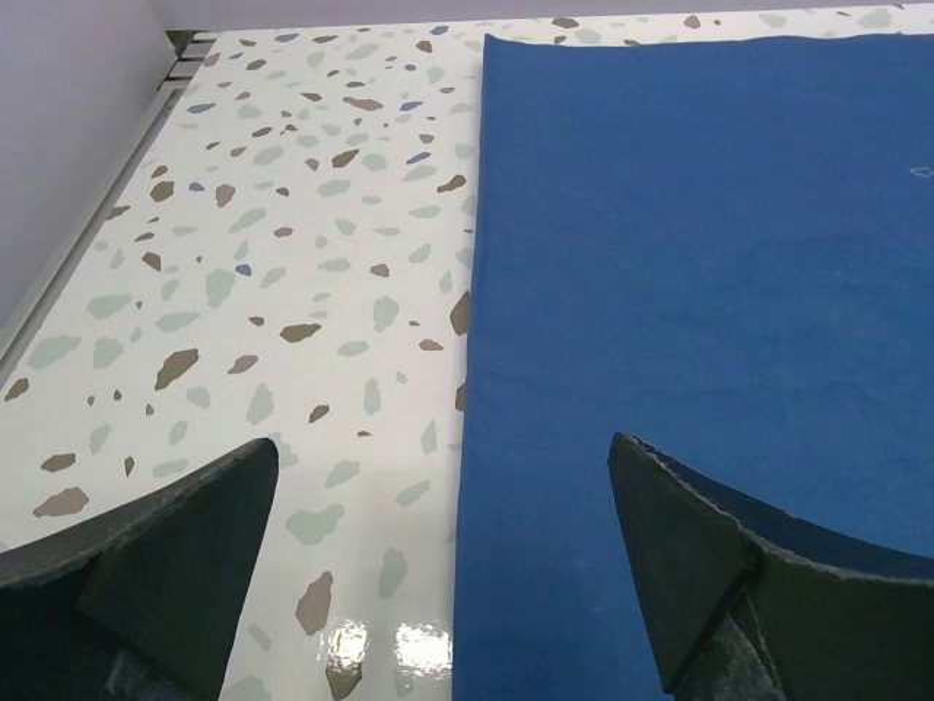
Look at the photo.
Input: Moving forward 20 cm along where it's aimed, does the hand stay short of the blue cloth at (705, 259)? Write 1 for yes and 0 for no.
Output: 0
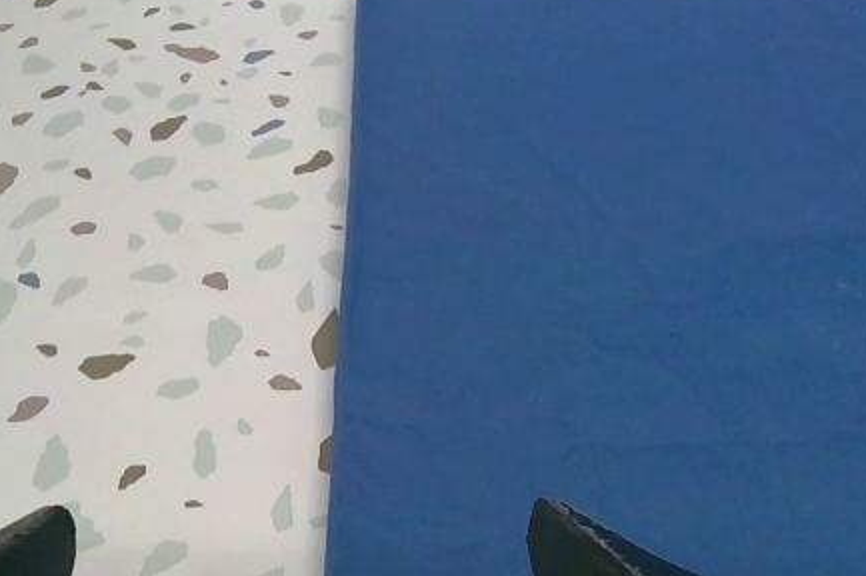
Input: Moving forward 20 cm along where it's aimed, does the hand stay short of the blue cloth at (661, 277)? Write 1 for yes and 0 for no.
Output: 0
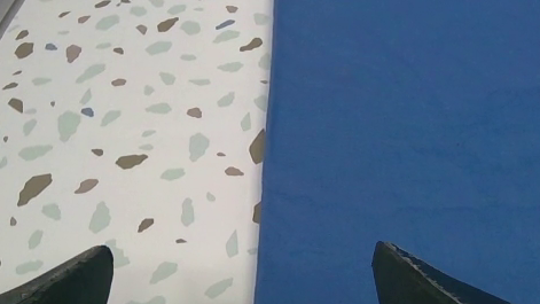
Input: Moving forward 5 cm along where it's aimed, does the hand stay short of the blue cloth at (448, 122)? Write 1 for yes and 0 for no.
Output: 1
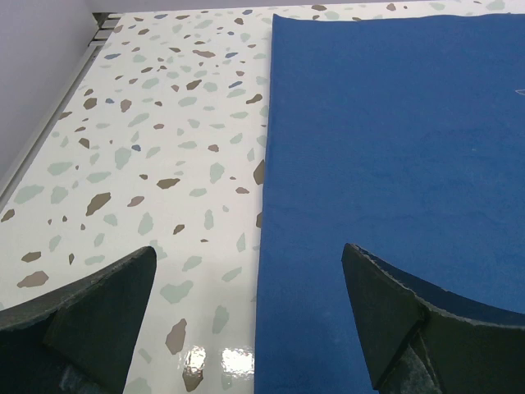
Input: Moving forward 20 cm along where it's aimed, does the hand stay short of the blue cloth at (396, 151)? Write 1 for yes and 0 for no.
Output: 0
